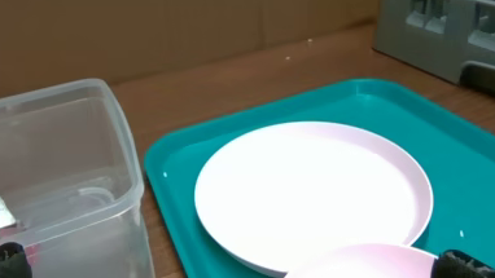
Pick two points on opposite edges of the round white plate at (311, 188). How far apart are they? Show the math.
True span ~ 18.3 cm
Edge pixels: (201, 220), (417, 165)
Apparent span = sqrt((417 - 201)**2 + (220 - 165)**2) = 223 px
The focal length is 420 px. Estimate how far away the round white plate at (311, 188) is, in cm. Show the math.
Distance from the camera = focal length * true span / apparent span = 420 * 18.3 / 223 = 34.5 cm
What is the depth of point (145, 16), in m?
0.581
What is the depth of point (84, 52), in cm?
57.5
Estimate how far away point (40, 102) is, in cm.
34.6
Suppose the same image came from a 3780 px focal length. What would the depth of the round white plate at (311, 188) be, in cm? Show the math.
Distance from the camera = focal length * true span / apparent span = 3780 * 18.3 / 223 = 310.2 cm
